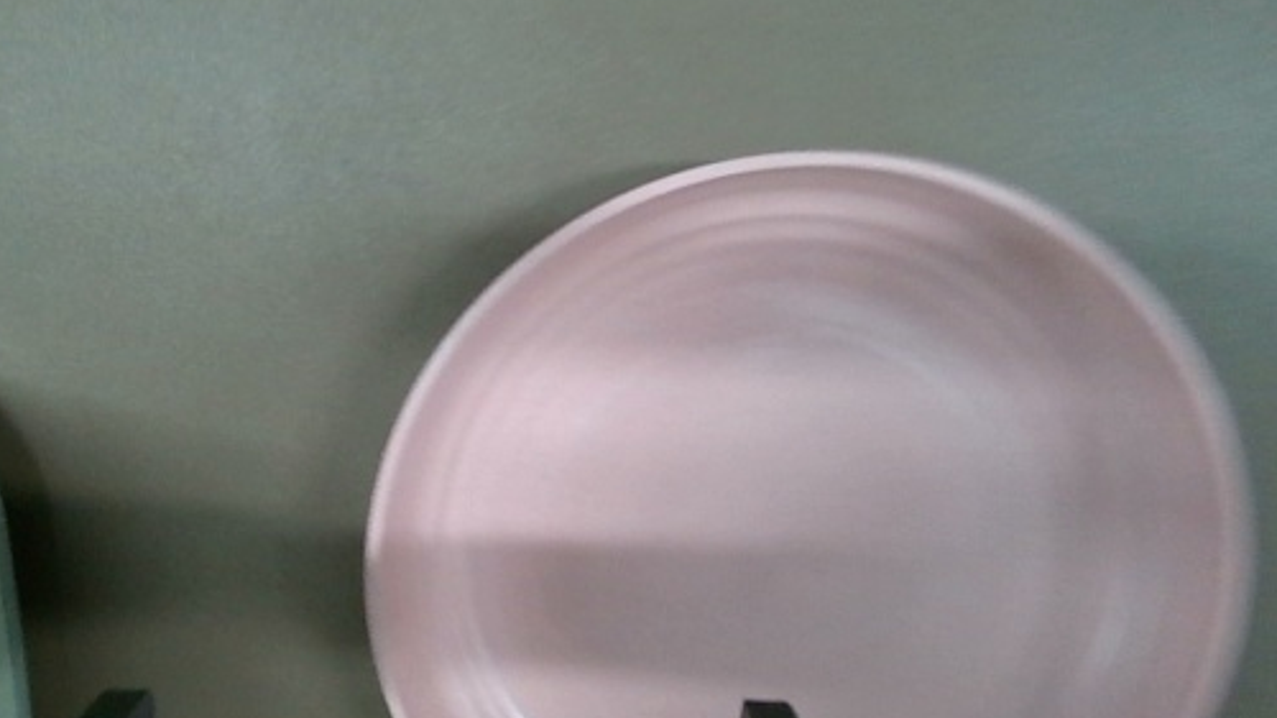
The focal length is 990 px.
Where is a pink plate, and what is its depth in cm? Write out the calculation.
Location: (813, 550)
Edge pixels: (369, 621), (1245, 472)
Apparent size = √((1245 - 369)² + (621 - 472)²) = 889 px
Real size ≈ 21.2 cm
Depth = focal length × real size / apparent size = 990 × 21.2 / 889 = 23.6 cm
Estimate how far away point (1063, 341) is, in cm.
23.4
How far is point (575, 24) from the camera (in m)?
0.227
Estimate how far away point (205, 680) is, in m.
0.258
